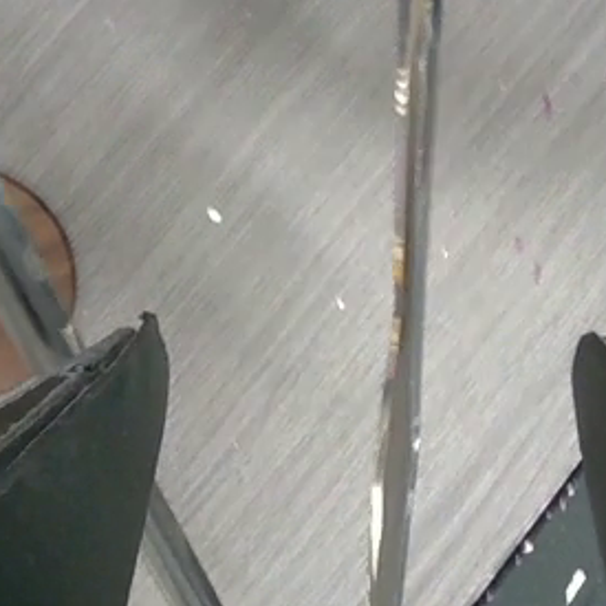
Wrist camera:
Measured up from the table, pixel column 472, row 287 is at 0 mm.
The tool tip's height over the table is 205 mm.
